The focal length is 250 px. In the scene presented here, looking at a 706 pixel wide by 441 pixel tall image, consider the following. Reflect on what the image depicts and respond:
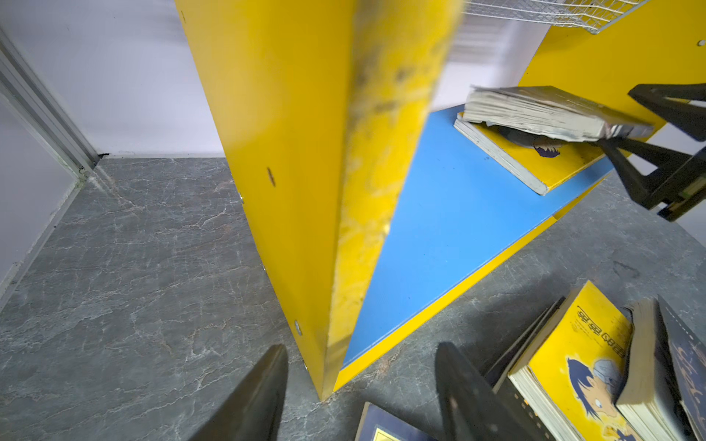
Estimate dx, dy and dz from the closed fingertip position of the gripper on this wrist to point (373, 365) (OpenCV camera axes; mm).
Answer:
(21, 111, 195)

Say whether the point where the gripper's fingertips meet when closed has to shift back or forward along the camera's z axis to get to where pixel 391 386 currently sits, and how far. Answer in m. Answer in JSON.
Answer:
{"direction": "forward", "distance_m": 0.185}

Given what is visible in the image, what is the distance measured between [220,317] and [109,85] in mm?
378

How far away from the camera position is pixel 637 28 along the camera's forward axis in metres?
0.30

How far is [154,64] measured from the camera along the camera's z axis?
1.224 ft

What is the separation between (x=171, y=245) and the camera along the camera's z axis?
0.35 metres

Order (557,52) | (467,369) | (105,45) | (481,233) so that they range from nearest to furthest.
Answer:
1. (467,369)
2. (481,233)
3. (105,45)
4. (557,52)

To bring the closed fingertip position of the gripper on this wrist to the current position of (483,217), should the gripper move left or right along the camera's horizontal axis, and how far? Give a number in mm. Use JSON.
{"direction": "right", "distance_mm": 126}

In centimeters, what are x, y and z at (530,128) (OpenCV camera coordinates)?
(20.6, -9.8, 29.2)

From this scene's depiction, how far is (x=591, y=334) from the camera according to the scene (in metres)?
0.29

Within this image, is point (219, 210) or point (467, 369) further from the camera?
point (219, 210)

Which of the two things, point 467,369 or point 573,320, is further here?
point 573,320

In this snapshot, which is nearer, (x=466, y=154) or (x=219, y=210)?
(x=466, y=154)

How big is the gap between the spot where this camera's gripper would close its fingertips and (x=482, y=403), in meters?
0.04

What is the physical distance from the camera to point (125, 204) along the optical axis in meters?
0.38

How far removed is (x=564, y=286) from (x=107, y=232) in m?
0.69

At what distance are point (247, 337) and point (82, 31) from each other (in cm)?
43.7

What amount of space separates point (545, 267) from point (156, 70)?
2.235ft

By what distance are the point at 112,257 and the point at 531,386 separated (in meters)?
0.51

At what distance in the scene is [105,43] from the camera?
0.34 m

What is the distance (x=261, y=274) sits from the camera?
0.34 metres

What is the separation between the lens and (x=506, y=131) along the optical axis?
0.32 meters

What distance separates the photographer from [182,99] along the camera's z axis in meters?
0.41

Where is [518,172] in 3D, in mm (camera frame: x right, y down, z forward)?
(188, -49, 287)

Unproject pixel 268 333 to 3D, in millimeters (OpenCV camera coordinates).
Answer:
(-106, 130, 298)

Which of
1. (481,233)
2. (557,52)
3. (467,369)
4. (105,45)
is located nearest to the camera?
(467,369)

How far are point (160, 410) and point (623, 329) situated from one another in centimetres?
53.6
